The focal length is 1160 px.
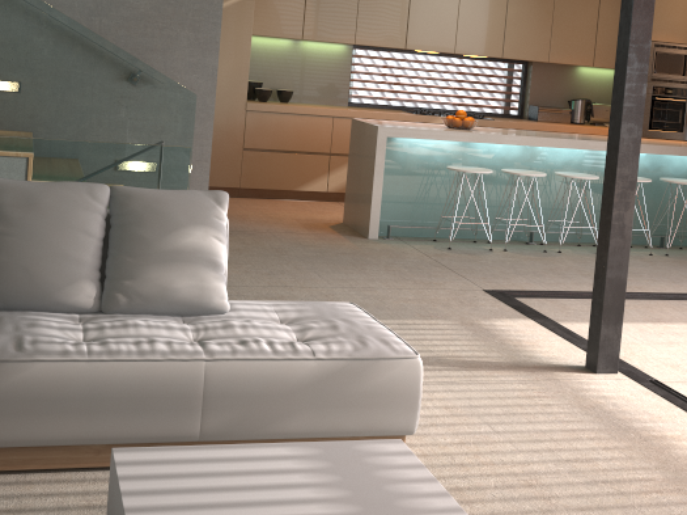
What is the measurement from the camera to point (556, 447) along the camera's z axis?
15.1 ft

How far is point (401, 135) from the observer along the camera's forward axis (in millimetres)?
9149

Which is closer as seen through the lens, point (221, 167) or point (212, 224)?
point (212, 224)

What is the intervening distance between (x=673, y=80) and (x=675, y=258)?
321 centimetres

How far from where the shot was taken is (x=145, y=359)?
4019mm

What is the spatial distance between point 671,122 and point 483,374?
731cm

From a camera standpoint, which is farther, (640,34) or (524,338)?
(524,338)

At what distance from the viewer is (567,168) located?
32.0 feet

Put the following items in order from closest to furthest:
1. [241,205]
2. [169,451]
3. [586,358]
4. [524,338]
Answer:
[169,451] < [586,358] < [524,338] < [241,205]

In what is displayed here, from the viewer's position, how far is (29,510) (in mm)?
3743

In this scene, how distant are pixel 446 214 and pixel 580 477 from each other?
5.38 m

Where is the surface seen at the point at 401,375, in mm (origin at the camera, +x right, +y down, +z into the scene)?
(212, 422, 4259)

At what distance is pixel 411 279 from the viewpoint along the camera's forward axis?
25.4 feet

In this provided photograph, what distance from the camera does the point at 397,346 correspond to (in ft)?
14.3

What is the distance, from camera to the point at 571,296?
7603 mm

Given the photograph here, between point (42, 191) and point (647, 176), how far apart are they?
664 cm

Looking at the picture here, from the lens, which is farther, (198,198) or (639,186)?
(639,186)

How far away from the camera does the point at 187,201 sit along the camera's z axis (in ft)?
15.4

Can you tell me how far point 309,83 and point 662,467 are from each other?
7.73 m

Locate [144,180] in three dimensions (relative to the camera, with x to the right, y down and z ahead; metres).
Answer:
(-0.88, -0.35, 5.27)

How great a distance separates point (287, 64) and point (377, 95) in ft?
3.43

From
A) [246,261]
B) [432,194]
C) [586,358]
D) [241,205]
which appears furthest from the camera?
[241,205]

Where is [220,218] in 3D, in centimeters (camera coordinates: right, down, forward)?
(-49, -16, 473)
